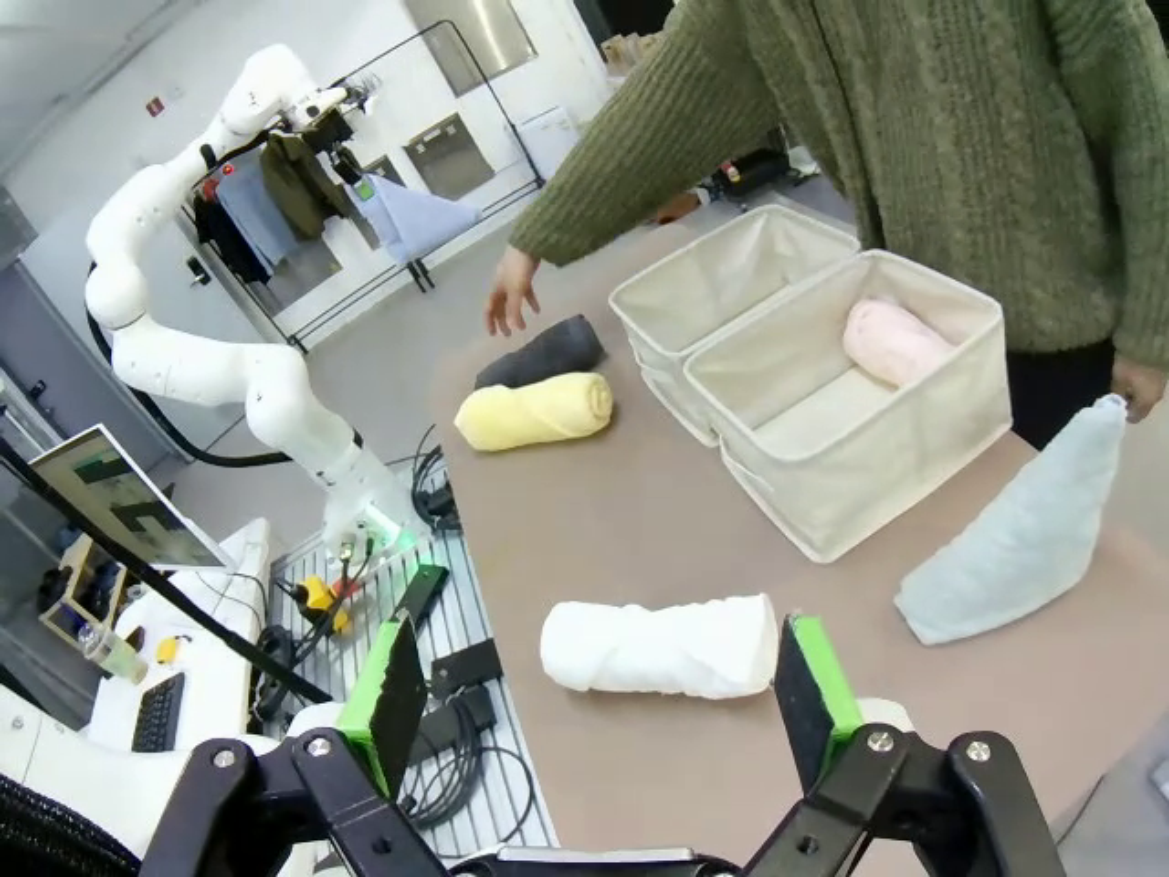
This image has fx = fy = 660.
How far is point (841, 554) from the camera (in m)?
0.609
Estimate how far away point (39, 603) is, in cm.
206.5
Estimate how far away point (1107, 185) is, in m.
0.432
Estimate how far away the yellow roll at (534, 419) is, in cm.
91.5
